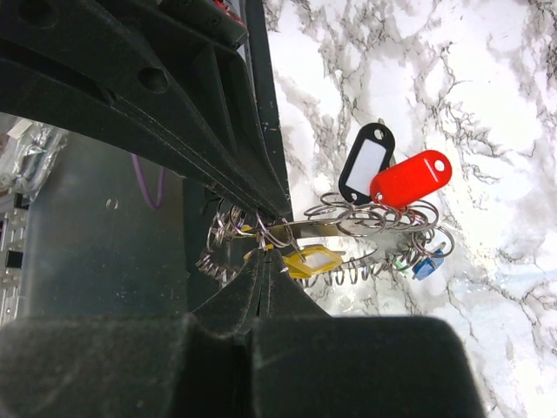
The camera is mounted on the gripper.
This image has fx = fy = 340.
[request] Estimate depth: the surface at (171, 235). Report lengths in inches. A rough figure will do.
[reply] 19
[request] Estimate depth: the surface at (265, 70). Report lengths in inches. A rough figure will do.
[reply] 19
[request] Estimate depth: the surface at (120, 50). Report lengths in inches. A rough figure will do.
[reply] 4
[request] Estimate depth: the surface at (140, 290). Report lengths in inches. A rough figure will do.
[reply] 19
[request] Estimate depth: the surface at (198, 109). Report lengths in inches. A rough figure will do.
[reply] 5
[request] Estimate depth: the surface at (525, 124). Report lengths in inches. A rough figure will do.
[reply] 13
